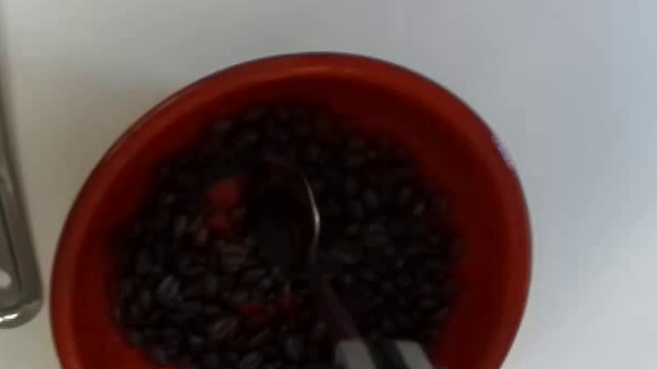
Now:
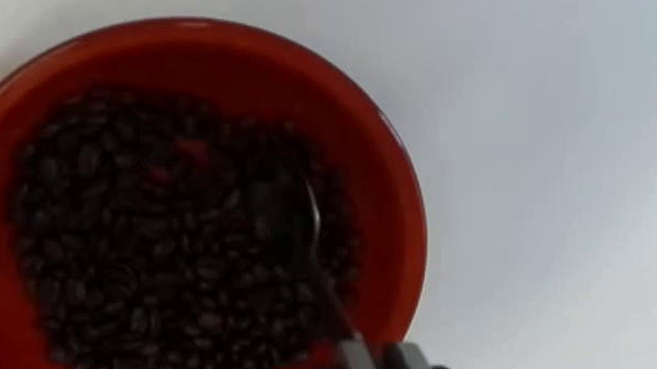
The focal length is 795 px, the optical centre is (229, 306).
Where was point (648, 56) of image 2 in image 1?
out of view
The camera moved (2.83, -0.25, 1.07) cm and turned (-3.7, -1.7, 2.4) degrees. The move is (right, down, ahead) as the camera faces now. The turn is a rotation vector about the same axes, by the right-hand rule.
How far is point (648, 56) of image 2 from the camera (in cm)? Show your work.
In image 1: out of view, so can't triangulate
Estimated depth ≈ 29.8 cm
